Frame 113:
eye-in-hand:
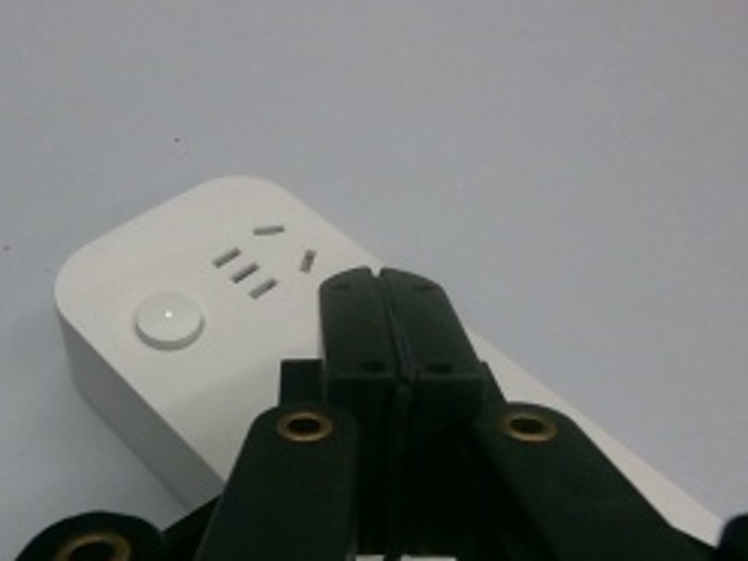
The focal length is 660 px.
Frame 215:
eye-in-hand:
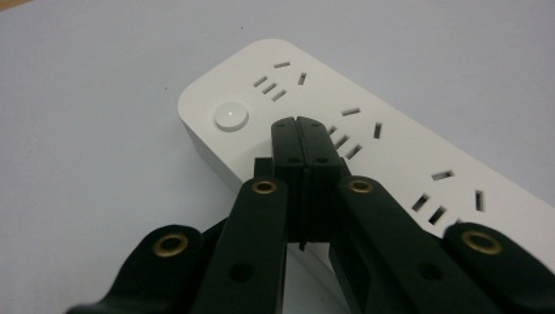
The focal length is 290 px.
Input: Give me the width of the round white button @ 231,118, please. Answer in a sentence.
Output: The width across the round white button @ 231,118 works out to 14 mm.
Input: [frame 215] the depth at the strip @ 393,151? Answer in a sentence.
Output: Relative to the camera, the strip @ 393,151 sits at a depth of 108 mm.
